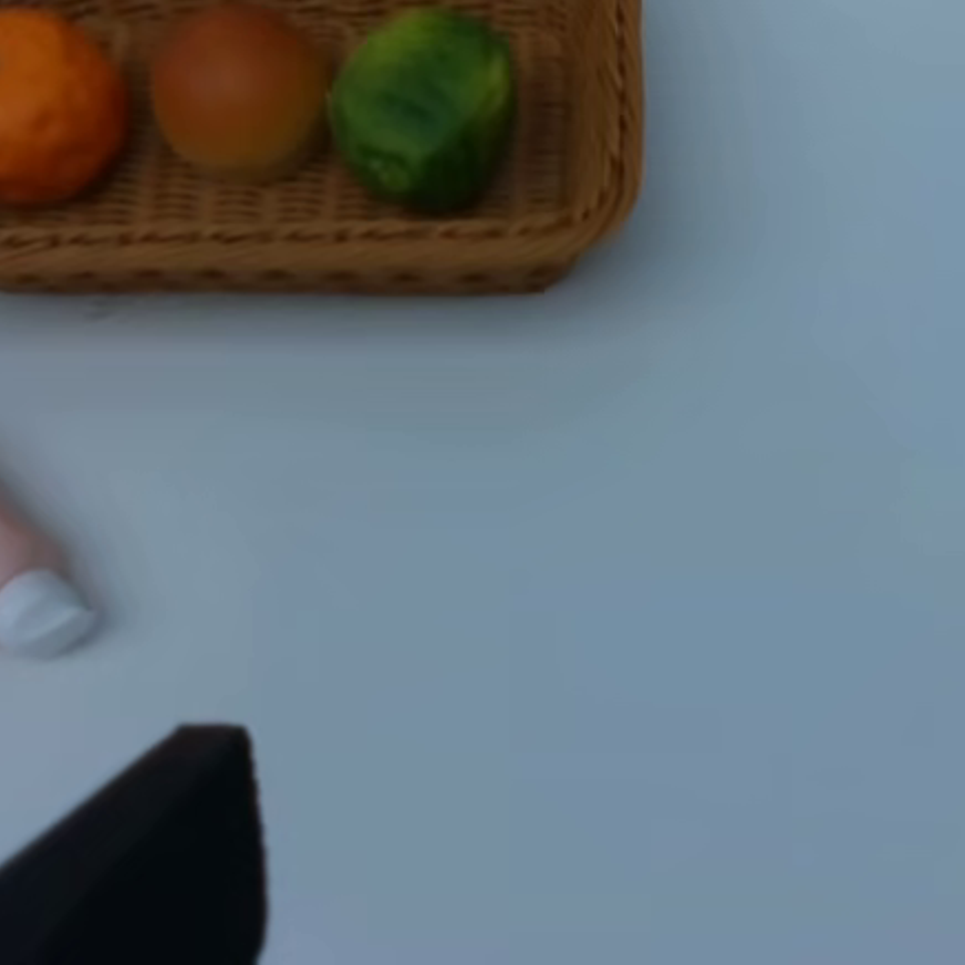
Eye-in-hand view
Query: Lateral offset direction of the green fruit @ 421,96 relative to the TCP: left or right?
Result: Left
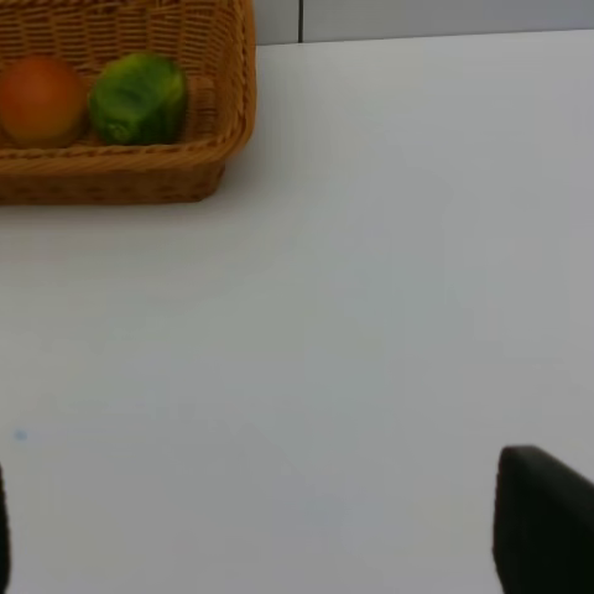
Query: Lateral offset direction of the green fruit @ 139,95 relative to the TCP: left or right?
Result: Left
